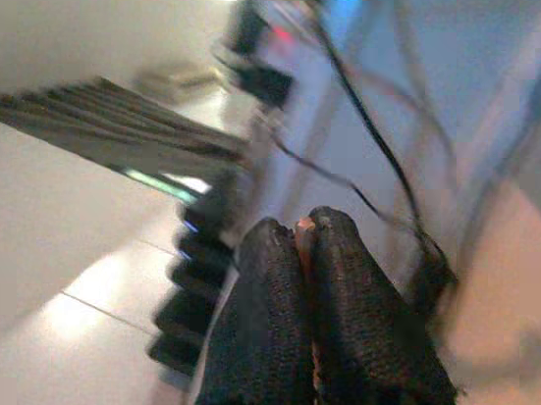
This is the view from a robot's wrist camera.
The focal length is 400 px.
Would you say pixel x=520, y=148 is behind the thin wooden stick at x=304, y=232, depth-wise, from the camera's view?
Yes

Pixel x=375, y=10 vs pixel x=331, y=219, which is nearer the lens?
Pixel x=331, y=219

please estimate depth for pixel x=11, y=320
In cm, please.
Roughly 82.2cm

